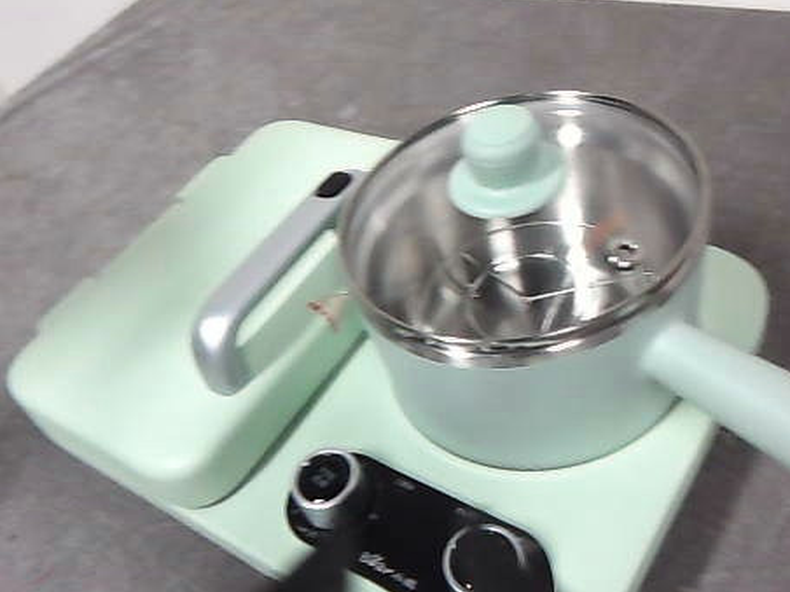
What's the span of the lid @ (532, 220) along its longest direction? -> 15.1 centimetres
Edge to edge, how wide is the lid @ (532, 220)? -> 10.4 centimetres
